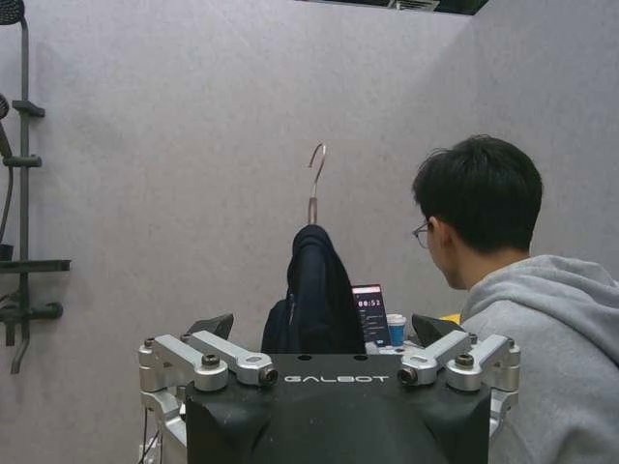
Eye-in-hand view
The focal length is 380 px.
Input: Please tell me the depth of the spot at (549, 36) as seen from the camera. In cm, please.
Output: The spot at (549, 36) sits about 132.9 centimeters away.
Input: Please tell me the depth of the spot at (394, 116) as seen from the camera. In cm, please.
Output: 163.9 centimeters.
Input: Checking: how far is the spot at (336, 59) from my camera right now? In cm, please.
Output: Roughly 160.1 centimeters from the viewpoint.
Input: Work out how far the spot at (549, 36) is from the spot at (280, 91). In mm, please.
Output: They're about 997 millimeters apart.
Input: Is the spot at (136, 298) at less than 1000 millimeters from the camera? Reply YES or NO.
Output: NO
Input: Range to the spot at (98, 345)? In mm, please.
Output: Roughly 1373 millimeters from the viewpoint.
